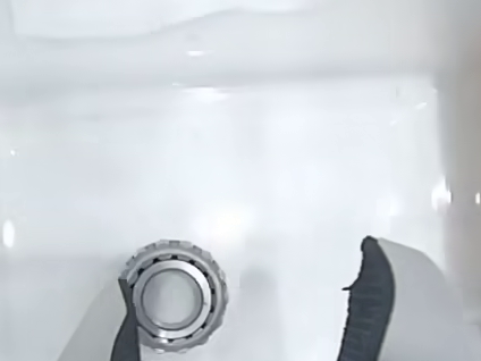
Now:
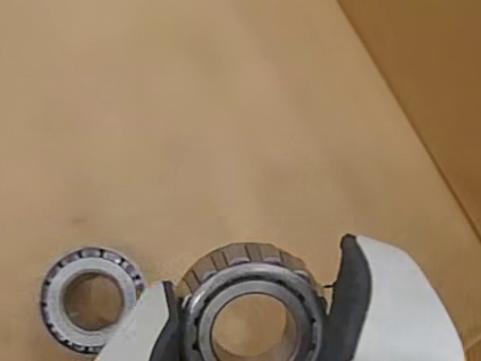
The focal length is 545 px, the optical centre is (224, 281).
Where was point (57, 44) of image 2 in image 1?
out of view
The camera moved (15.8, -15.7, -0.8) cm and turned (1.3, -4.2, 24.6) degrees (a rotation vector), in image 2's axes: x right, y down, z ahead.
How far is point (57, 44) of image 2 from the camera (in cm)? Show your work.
Same point in image 1: out of view, so can't triangulate
Estimated depth ≈ 19.4 cm
